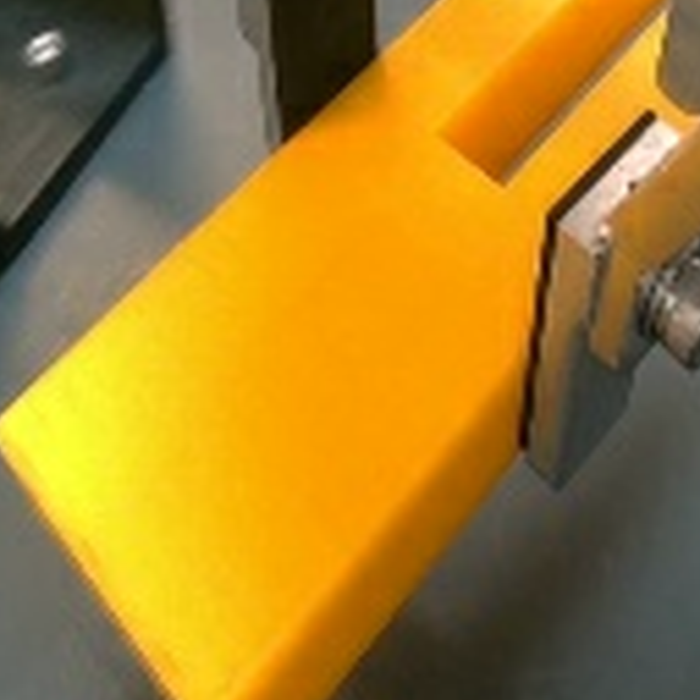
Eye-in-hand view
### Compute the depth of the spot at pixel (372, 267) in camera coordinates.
Approximately 0.146 m.

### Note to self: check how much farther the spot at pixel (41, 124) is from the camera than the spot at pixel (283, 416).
About 0.118 m further away.

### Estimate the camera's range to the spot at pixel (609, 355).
Maybe 0.120 m.

